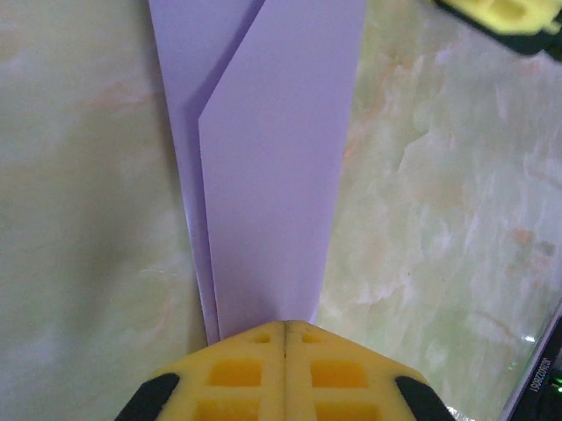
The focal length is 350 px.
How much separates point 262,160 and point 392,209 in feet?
0.21

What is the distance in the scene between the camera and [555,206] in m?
0.29

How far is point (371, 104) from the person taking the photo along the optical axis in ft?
0.37

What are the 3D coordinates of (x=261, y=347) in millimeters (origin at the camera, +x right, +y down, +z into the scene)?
(-4, 30, 75)

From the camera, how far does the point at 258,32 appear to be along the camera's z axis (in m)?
0.08

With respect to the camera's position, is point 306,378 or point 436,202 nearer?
point 306,378

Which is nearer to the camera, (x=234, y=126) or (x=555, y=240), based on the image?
(x=234, y=126)

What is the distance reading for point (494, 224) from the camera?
200mm

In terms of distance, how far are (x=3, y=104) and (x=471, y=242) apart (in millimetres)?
194

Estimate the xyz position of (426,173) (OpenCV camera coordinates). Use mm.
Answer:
(60, -15, 141)

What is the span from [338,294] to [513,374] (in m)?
0.24

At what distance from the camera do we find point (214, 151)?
0.07 meters

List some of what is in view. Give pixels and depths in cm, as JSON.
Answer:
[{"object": "half-folded paper plane", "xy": [272, 175], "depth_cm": 8.4}]

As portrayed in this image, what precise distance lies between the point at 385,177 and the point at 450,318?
0.10 meters

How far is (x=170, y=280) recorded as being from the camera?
0.07m

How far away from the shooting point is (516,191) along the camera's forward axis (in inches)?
8.74

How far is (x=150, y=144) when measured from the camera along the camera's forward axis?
6.8 centimetres

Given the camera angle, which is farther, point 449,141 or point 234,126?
point 449,141
